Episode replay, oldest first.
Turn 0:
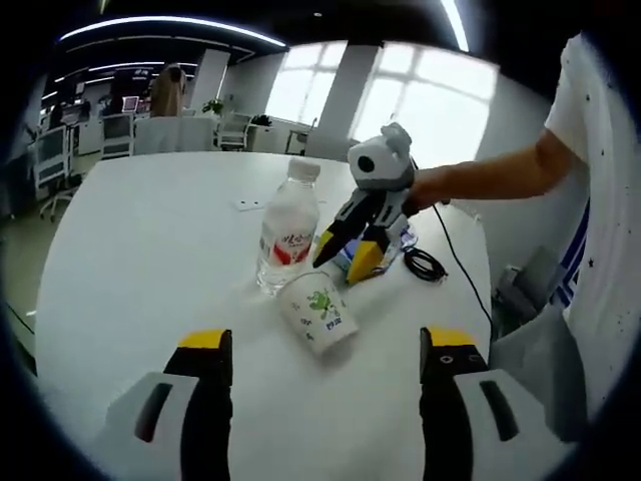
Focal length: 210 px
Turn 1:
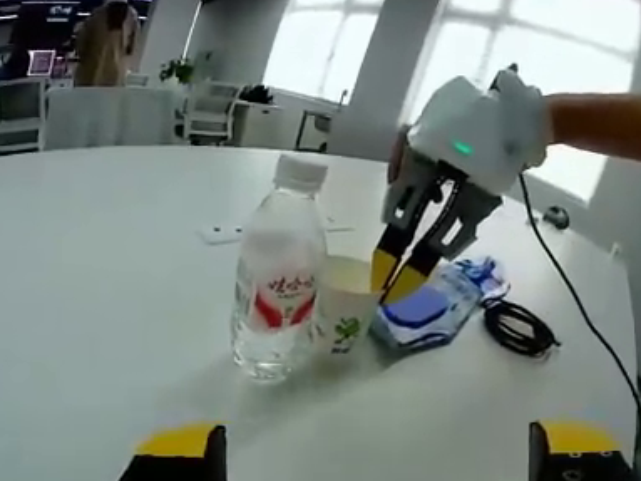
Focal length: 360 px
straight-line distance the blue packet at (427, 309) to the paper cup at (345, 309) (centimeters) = 17.9
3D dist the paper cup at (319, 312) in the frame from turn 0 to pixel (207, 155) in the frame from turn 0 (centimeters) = 87.6
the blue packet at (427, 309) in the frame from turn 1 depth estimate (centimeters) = 41.6
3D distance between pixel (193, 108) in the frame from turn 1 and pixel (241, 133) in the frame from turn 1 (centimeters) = 57.4
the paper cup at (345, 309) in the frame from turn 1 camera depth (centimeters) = 28.0
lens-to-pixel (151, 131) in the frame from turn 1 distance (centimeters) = 100.3
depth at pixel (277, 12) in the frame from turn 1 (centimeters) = 422.4
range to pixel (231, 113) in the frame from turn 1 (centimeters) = 322.3
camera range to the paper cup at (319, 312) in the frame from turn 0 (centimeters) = 20.1
